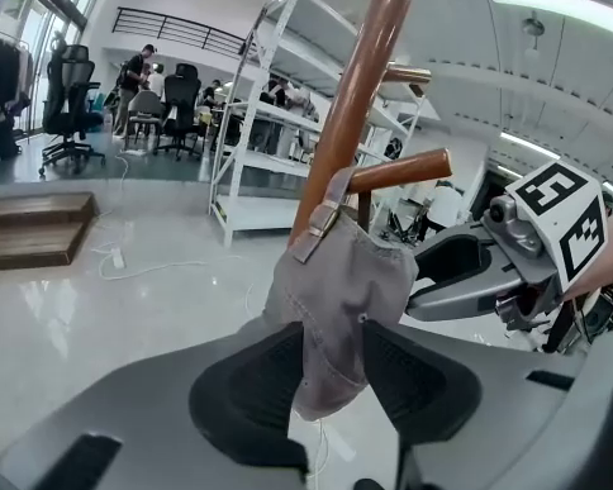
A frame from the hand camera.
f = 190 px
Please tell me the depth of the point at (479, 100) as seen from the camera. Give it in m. 1.908 m
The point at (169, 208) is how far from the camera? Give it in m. 1.600 m
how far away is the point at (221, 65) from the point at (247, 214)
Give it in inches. 240.8 in
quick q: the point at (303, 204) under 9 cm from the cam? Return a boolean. false
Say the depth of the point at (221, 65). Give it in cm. 418.6 cm
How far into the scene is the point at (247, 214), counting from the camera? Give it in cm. 157.4 cm
